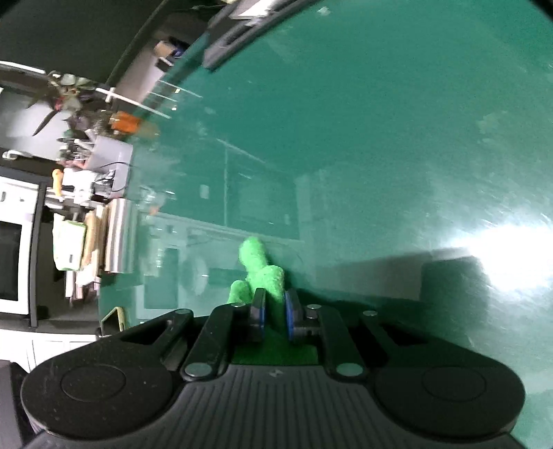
- Compare the point at (390, 273) with the point at (91, 249): which one is closer to the camera?
- the point at (390, 273)
- Which sits closer to the camera, the point at (327, 16) or the point at (158, 299), in this frame?
- the point at (327, 16)
- How far off is the point at (332, 312) from whoever took this picture?
- 9.1 centimetres
- The point at (123, 373) is how far from the camera?
- 4.8 centimetres
